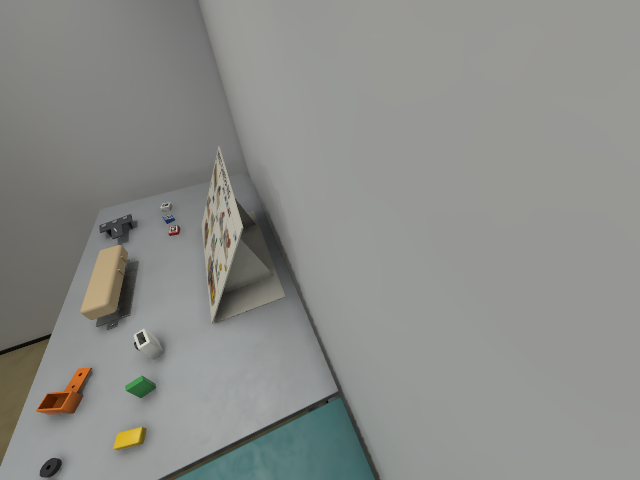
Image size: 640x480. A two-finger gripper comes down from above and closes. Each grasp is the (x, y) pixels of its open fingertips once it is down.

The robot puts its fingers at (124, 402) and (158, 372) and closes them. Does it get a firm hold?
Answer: Yes

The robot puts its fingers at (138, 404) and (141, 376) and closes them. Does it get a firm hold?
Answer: Yes

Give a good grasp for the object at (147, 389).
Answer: [[122, 393], [161, 383]]

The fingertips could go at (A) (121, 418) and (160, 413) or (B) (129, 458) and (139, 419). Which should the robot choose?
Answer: B

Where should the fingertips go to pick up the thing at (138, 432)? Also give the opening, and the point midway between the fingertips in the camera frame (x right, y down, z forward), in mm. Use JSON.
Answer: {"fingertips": [[127, 455], [136, 424]], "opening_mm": 48, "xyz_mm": [-352, 373, 477]}

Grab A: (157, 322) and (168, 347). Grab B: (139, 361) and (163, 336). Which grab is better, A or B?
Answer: B

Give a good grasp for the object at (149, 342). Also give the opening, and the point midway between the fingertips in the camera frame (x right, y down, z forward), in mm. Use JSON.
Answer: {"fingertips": [[134, 353], [159, 337]], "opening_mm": 56, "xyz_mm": [-392, 239, 580]}

